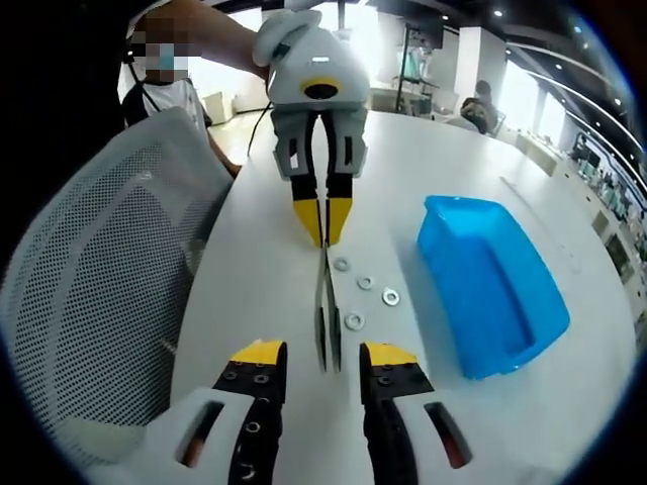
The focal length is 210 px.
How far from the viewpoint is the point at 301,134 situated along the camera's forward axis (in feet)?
0.54

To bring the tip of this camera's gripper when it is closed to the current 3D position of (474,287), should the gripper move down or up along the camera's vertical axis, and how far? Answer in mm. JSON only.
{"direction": "up", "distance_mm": 33}

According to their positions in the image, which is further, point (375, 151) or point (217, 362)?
point (375, 151)

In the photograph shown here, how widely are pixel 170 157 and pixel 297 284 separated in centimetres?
22.5

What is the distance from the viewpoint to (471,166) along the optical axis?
1.254 feet

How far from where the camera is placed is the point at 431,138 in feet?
1.59

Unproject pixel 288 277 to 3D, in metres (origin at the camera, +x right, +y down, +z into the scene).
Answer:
(-0.033, 0.027, 0.185)

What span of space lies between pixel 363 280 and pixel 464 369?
0.12 metres

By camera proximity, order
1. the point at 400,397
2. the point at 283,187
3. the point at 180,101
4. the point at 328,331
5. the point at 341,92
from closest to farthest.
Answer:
the point at 400,397 → the point at 341,92 → the point at 328,331 → the point at 283,187 → the point at 180,101

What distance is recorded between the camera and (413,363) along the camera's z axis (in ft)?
0.27

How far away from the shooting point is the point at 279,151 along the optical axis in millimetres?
167

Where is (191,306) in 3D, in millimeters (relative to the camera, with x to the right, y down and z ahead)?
(-120, 53, 158)

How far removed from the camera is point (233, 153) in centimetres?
213.1

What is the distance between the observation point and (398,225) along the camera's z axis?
0.766ft

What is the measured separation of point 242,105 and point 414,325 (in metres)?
4.69

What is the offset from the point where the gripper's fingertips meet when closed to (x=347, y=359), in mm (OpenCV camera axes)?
(11, 18, 12)

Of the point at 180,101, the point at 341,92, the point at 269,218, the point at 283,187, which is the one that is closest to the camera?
the point at 341,92

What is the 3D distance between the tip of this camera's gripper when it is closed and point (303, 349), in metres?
0.03

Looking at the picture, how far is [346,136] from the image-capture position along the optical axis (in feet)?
0.54

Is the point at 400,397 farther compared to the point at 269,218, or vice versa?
the point at 269,218

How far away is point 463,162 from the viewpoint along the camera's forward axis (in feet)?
1.29

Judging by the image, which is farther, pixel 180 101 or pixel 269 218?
pixel 180 101

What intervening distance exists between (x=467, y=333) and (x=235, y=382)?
15.4cm

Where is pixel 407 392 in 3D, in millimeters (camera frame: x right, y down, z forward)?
(31, 55, 63)

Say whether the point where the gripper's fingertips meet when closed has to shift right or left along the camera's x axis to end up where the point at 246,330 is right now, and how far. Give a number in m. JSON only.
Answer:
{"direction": "left", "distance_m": 0.066}

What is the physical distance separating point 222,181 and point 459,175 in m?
0.42

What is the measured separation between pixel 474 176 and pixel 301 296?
41.7 cm
